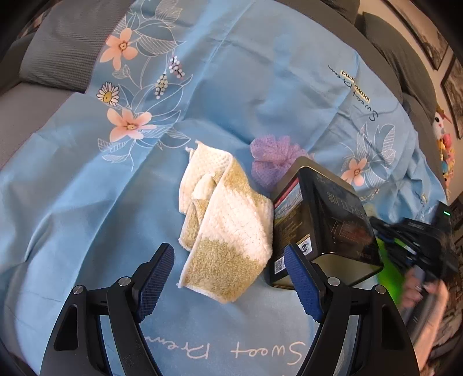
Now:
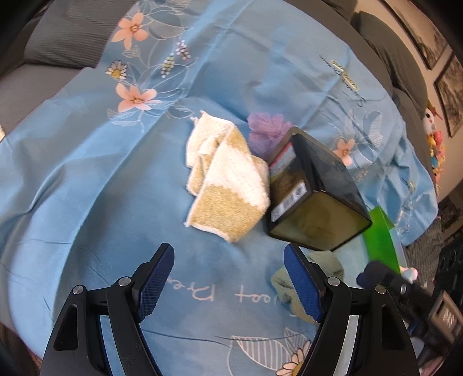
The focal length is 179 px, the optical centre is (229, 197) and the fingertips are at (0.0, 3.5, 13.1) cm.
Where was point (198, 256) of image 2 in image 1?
[192, 317]
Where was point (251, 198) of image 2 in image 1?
[251, 251]
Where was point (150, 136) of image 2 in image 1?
[140, 175]
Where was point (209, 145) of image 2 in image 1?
[204, 185]
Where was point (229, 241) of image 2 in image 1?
[225, 303]
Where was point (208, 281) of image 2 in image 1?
[203, 340]
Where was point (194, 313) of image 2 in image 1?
[187, 370]
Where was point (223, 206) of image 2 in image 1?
[218, 265]
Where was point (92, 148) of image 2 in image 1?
[79, 192]
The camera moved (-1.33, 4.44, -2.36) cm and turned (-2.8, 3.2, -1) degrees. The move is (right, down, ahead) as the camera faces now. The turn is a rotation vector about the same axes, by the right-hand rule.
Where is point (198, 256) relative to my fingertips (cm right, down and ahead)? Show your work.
Match in image 1: (192, 317)
Lens distortion: too large to triangulate
Depth ≈ 15.5 cm
Right of the camera ≈ -2.8 cm
Down from the camera ≈ 5.4 cm
From the fingertips = (right, down, depth) - fingertips = (-2.8, 5.4, 15.5) - (0.0, 3.5, 13.1) = (-2.8, 1.9, 2.4) cm
Would closing now pinch that exact spot? no
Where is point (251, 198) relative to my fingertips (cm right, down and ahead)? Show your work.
Match in image 1: (251, 251)
Lens distortion: small
Without the rotation = (251, 251) rotated by (2.8, -3.2, 1) degrees = (240, 242)
Shift in y = 242 - 198 = 44 px
Pixels from centre = 242 - 197 = 45 px
Depth = (focal length × move down - pixels from centre × move ahead) / shift = (179 × 4.44 - 45 × (-2.36)) / 44 = (794.76 - (-106.2)) / 44 = 900.96 / 44 = 20.5 cm
Right of the camera = (x - centre x) × depth / focal length = (251 - 229) × 20.5 / 179 = 2.5 cm
Down from the camera = (y - centre y) × depth / focal length = (198 - 197) × 20.5 / 179 = 0.1 cm
From the fingertips = (right, down, depth) - fingertips = (2.5, 0.1, 20.5) - (0.0, 3.5, 13.1) = (2.5, -3.4, 7.4) cm
Would closing now pinch that exact spot? no
